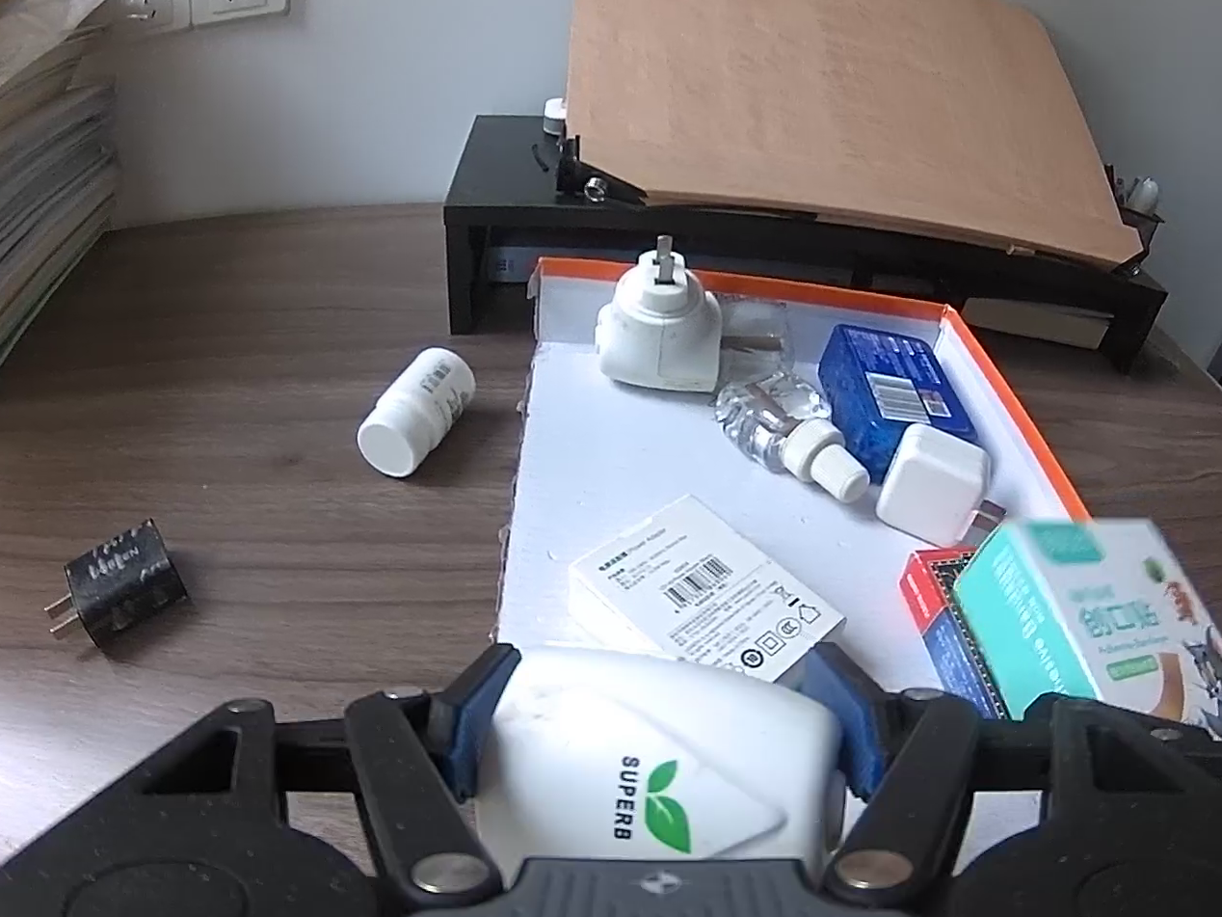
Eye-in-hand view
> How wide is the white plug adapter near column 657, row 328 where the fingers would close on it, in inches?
Around 2.2 inches, I'd say.
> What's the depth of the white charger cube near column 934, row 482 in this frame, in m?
Approximately 0.278 metres.
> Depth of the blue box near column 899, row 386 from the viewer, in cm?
32.7 centimetres or so.
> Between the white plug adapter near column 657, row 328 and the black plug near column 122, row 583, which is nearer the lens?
It looks like the black plug is nearer.
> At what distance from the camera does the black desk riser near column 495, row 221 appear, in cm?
33.2 centimetres or so.
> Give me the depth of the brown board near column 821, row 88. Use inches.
About 14.9 inches from the camera.
